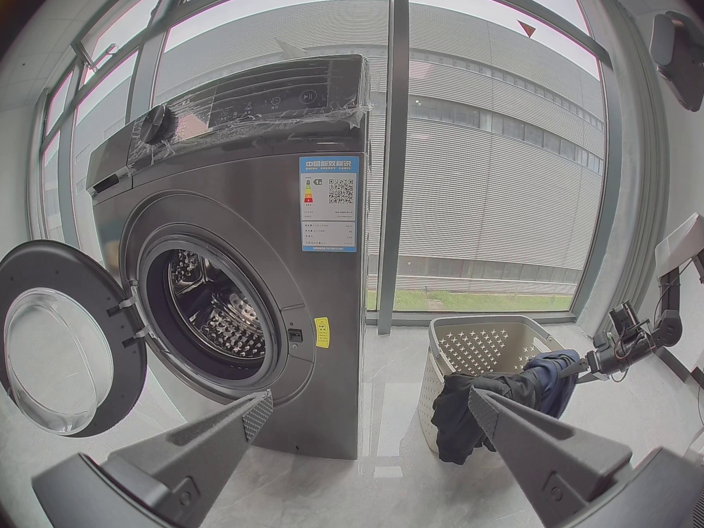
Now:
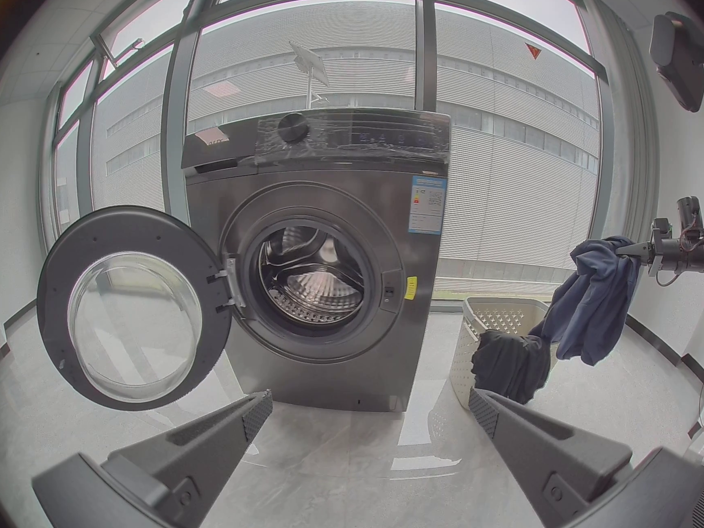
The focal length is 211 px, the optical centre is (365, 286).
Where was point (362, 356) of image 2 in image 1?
[284, 405]
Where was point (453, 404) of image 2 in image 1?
[419, 447]
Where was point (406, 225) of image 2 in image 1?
[298, 240]
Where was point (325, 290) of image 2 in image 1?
hidden
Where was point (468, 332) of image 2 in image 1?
[434, 368]
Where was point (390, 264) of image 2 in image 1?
[288, 298]
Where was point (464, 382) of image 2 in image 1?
[432, 428]
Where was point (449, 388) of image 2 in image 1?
[416, 426]
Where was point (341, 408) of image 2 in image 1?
[282, 449]
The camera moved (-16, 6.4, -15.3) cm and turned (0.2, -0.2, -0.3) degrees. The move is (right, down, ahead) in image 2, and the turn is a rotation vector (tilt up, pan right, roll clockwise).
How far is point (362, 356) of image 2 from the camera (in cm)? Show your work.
Same point in image 1: (284, 405)
Lens distortion: too large to triangulate
Estimated depth: about 53.9 cm
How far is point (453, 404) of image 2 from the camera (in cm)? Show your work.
Same point in image 1: (419, 447)
Lens distortion: too large to triangulate
Estimated depth: about 68.4 cm
